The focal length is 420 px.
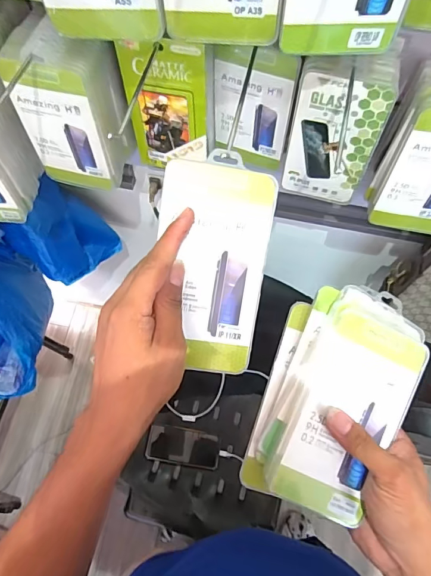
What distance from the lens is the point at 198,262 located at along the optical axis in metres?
0.339

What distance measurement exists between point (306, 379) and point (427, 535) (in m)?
0.141

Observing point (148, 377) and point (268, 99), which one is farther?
point (268, 99)

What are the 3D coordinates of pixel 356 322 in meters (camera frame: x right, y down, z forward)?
(0.122, 0.030, 0.362)

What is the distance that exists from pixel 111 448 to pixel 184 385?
27.77 inches

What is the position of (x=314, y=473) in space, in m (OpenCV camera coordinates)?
(0.081, 0.151, 0.344)

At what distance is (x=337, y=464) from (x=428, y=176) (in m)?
0.303

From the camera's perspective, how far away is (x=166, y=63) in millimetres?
408

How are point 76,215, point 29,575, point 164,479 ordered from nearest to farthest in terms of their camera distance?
point 29,575
point 76,215
point 164,479

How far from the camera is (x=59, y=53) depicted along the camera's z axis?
0.386 metres

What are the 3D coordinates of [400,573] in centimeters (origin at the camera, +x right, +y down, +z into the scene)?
(14.1, 21.7, 32.1)

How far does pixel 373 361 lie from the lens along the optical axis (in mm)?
362

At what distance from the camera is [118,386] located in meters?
0.306

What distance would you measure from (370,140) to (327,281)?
551 mm

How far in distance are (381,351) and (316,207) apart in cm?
36.8

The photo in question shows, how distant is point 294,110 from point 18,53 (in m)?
0.268

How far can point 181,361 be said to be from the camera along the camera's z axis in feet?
1.039

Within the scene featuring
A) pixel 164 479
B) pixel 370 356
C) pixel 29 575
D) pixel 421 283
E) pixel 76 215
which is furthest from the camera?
pixel 164 479

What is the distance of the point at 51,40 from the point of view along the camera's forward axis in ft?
1.263

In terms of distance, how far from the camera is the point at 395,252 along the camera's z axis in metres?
0.791

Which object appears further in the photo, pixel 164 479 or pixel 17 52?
pixel 164 479

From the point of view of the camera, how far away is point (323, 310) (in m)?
0.369

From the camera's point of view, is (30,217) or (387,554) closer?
(387,554)
